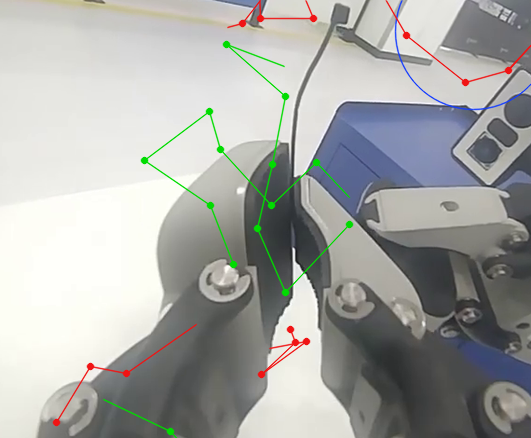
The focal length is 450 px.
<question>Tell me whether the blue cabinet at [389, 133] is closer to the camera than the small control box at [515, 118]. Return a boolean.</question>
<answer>false</answer>
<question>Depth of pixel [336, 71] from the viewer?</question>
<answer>Pixel [336, 71] appears at a camera distance of 362.7 centimeters.</answer>
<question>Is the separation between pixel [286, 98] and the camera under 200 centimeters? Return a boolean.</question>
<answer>false</answer>
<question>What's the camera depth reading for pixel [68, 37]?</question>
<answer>Pixel [68, 37] lies at roughly 236.4 centimeters from the camera.</answer>
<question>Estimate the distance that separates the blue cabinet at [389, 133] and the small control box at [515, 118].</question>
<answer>Taking depth into account, the blue cabinet at [389, 133] and the small control box at [515, 118] are 40.0 centimeters apart.</answer>
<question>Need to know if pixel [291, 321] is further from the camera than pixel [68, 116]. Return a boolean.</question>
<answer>false</answer>
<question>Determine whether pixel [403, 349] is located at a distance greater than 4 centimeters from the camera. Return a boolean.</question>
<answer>true</answer>
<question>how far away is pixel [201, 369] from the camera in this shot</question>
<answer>From the viewpoint of this photo, pixel [201, 369] is 8.2 centimeters away.</answer>
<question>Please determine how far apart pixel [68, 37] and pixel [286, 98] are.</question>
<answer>Measured in 3D, the distance from pixel [68, 37] to pixel [286, 98] is 129.1 centimeters.</answer>
